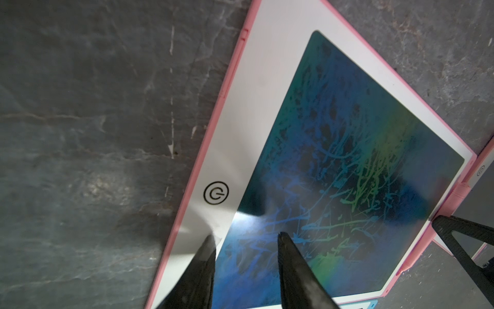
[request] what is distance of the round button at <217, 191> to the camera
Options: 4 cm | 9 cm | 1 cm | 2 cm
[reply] 9 cm
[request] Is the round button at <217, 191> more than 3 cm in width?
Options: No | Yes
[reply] No
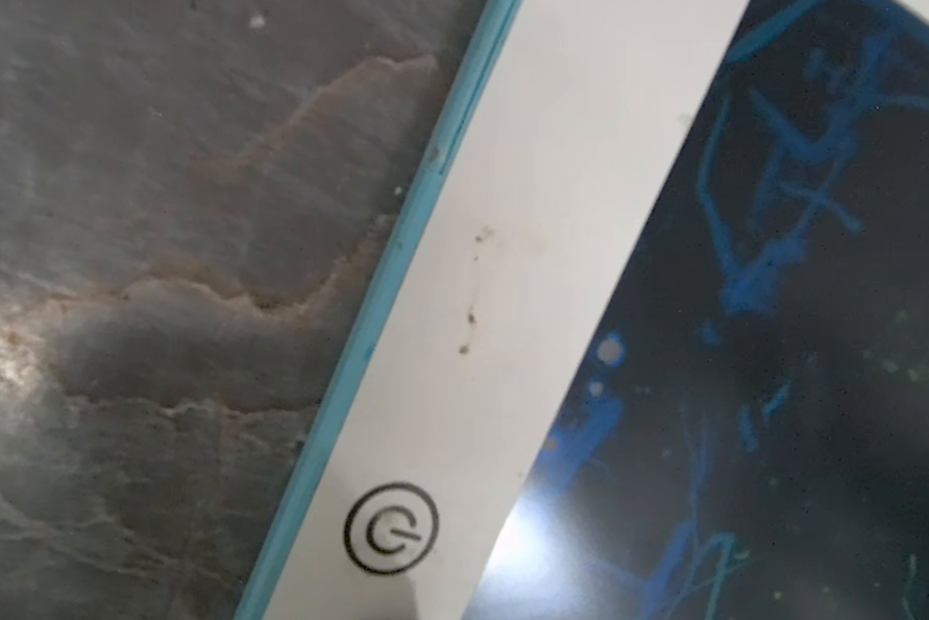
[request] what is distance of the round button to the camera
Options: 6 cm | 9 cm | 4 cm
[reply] 9 cm
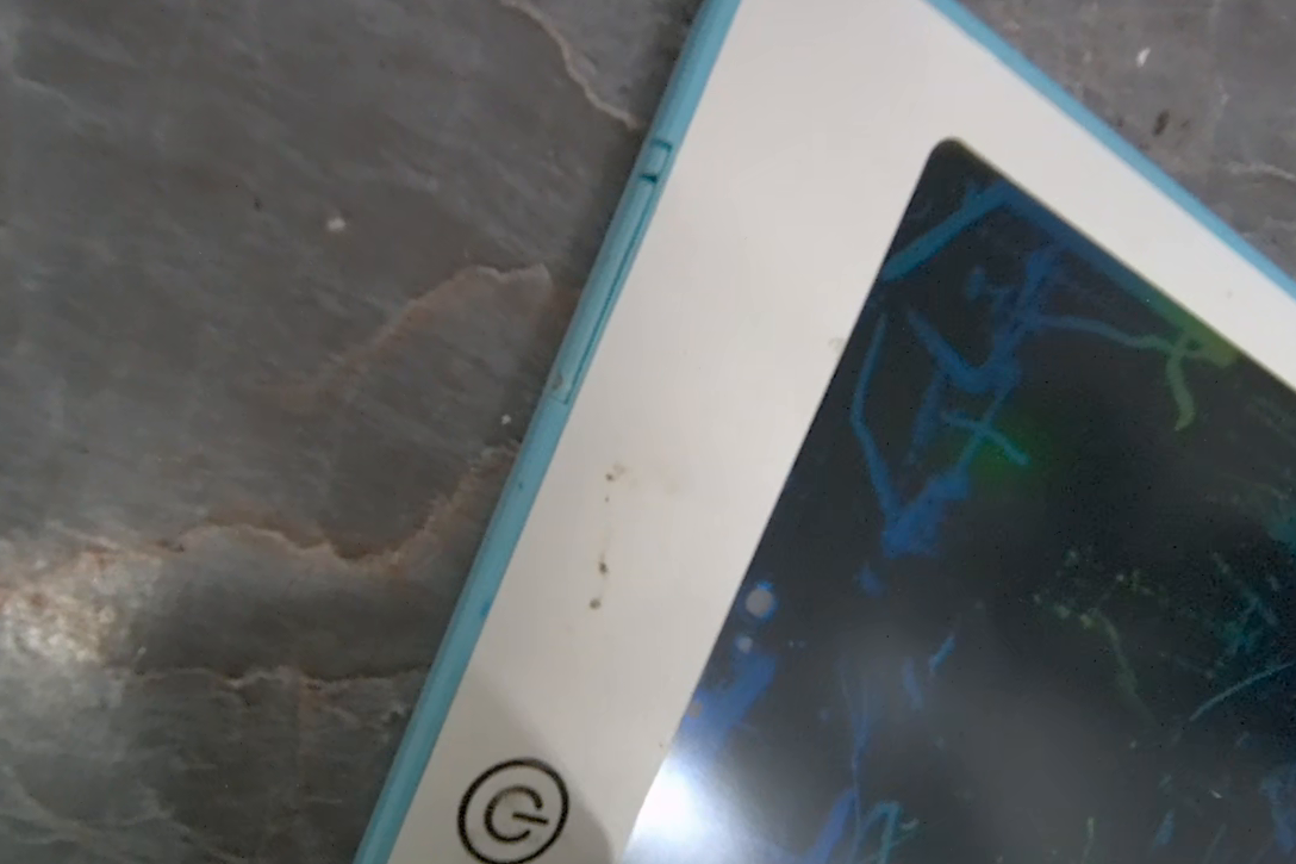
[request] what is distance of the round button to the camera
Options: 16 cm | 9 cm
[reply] 9 cm
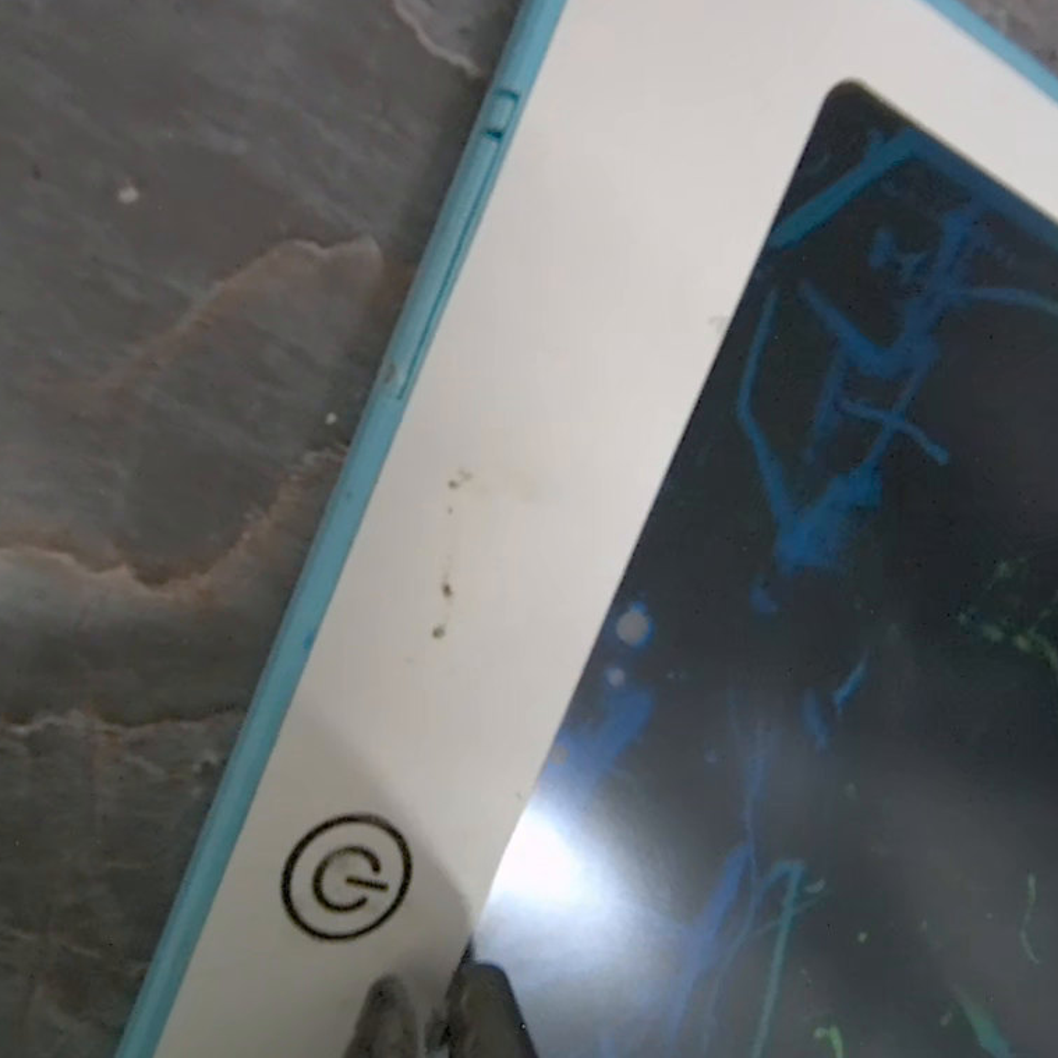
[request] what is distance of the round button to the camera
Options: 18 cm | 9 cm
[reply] 9 cm
